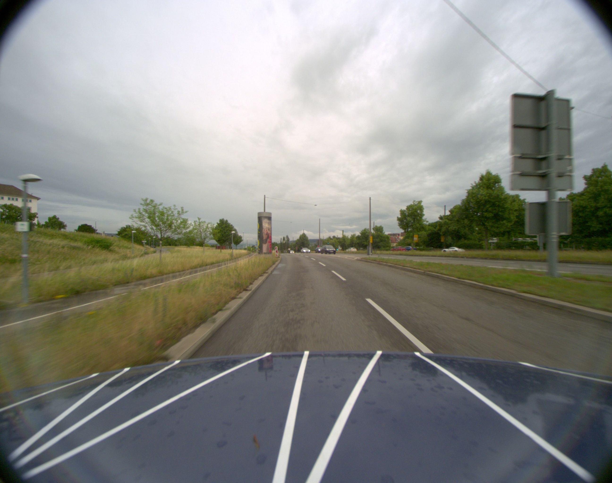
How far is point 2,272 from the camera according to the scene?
1251 centimetres

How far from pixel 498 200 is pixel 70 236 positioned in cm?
5984

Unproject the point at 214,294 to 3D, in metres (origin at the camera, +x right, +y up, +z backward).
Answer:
(-2.66, -1.44, -6.14)

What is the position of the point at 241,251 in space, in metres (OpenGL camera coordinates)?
(-13.33, -1.63, -43.51)

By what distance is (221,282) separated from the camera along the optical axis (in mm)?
8013

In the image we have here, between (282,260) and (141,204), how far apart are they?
12115 mm

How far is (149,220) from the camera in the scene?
51.8 ft

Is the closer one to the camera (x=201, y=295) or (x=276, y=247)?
(x=201, y=295)

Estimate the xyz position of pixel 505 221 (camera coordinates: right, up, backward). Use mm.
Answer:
(20789, 2305, -22509)

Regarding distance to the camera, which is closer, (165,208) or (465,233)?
(165,208)

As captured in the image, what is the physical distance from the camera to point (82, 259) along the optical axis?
19454mm

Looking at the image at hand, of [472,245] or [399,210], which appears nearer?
[399,210]

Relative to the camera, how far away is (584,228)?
32325mm

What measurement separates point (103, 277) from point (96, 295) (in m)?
2.58

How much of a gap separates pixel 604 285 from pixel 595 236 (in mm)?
47331

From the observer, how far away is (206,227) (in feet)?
99.9

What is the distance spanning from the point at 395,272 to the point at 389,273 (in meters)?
0.47

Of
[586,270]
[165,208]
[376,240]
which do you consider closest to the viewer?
[586,270]

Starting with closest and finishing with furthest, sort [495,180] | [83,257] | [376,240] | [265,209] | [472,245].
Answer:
[83,257] → [495,180] → [265,209] → [472,245] → [376,240]

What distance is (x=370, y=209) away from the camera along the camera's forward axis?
45770 millimetres

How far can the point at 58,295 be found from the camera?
25.4 feet

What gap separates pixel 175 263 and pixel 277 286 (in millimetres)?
11591

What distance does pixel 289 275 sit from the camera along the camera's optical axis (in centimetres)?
1116
